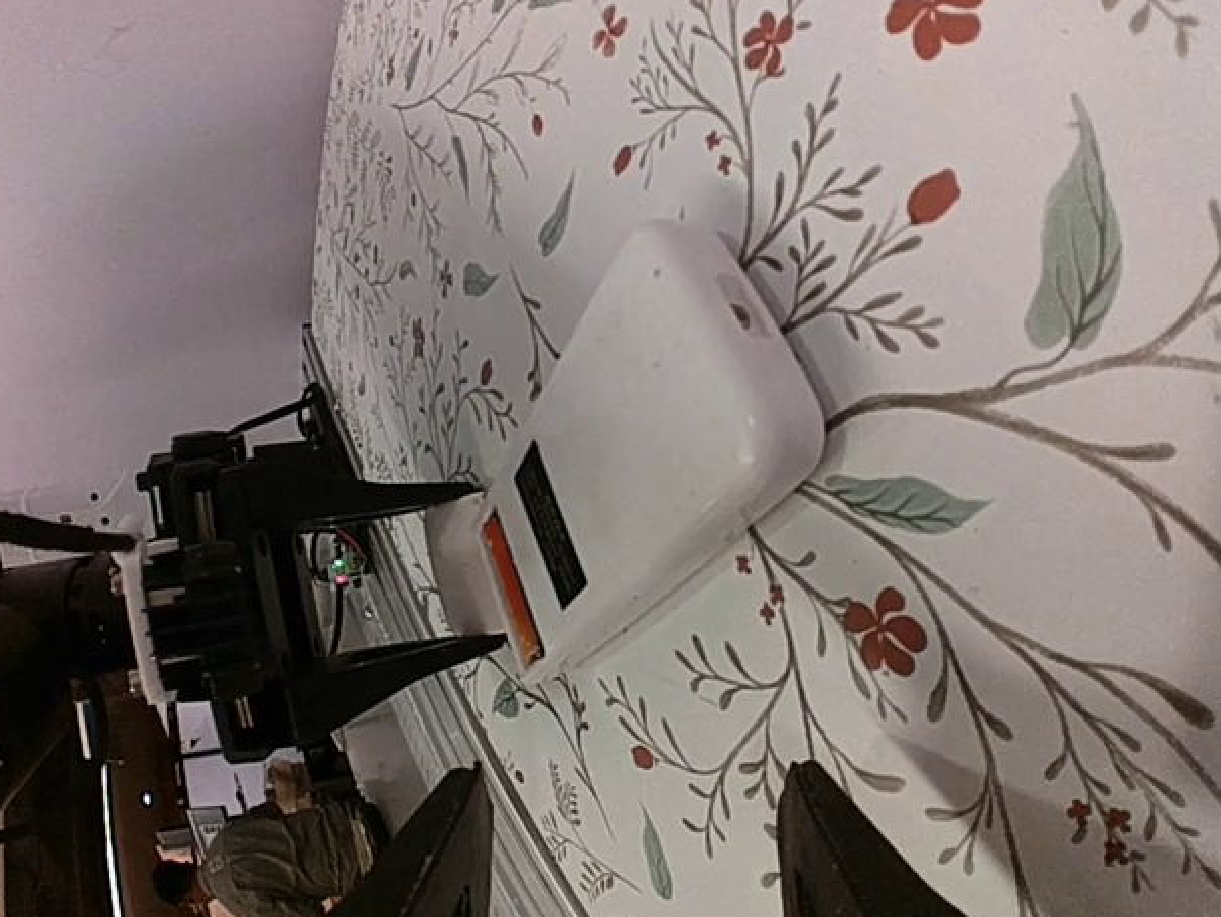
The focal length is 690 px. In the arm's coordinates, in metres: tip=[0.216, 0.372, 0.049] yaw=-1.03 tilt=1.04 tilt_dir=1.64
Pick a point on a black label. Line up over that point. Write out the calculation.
Black label: at (536, 496)
Going straight down, the gripper lands at: (816, 725)
Gap right in the picture ~ -0.069 m
Gap up in the picture ~ 0.039 m
Picture right, in the arm's axes = (cos(yaw), sin(yaw)) = (cos(-1.03), sin(-1.03)) = (0.515, -0.857)
Picture up, in the arm's axes = (-sin(yaw), cos(yaw)) = (0.857, 0.515)
Move = gap right * picture right + gap up * picture up = -0.069 * (0.515, -0.857) + 0.039 * (0.857, 0.515) = (-0.002, 0.079) m
New position = tip + move = (0.216, 0.372) + (-0.002, 0.079) = (0.214, 0.451) m
Length of the move = sqrt((-0.002)**2 + 0.079**2) = 0.079 m
Lined up before the move (within 0.02 m)? 0.079 >= 0.02, so no
